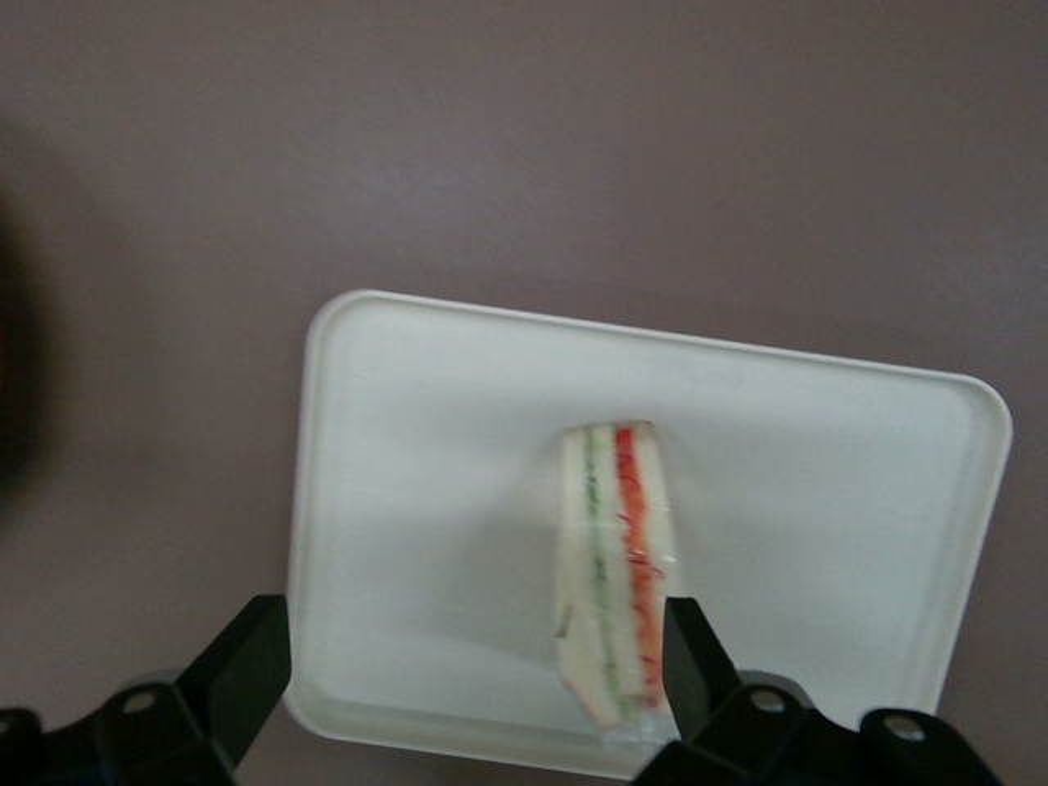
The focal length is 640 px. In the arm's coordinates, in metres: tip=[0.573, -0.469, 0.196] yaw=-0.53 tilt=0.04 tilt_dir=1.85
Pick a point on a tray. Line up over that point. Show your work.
Tray: pixel (428, 493)
Where the gripper would land: (513, 447)
Offset right in the image ≈ -0.048 m
Offset up in the image ≈ -0.026 m
Image right, in the arm's axes = (cos(yaw), sin(yaw)) = (cos(-0.53), sin(-0.53)) = (0.863, -0.506)
Image up, in the arm's axes = (-sin(yaw), cos(yaw)) = (0.506, 0.863)
Move = offset right · image right + offset up · image up = -0.048 · (0.863, -0.506) + (-0.026) · (0.506, 0.863) = (-0.055, 0.002) m
Target = tip + move = (0.573, -0.469) + (-0.055, 0.002) = (0.518, -0.467) m
Length of the move = √((-0.055)² + 0.002²) = 0.055 m
Lined up before the move (within 0.02 m)? 0.055 ≥ 0.02, so no
